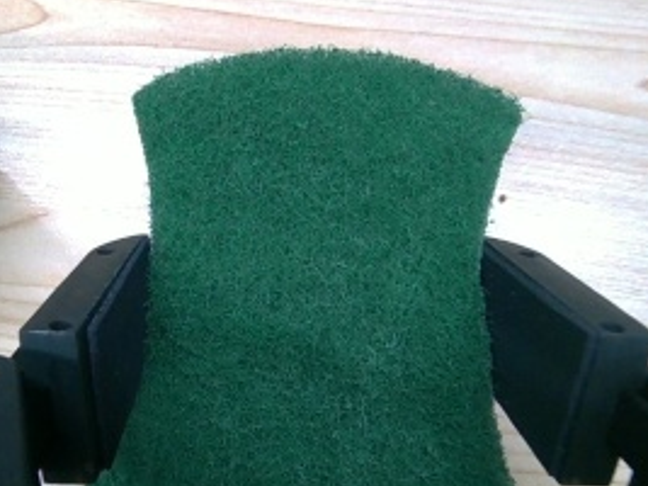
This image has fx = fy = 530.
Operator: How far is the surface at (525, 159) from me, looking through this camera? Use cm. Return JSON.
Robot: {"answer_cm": 14.7}
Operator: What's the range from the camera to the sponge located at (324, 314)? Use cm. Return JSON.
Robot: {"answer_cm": 8.0}
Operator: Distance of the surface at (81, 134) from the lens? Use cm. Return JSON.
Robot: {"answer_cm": 14.4}
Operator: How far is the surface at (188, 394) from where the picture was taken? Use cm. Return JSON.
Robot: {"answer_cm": 8.0}
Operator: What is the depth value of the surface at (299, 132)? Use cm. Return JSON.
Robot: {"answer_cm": 8.7}
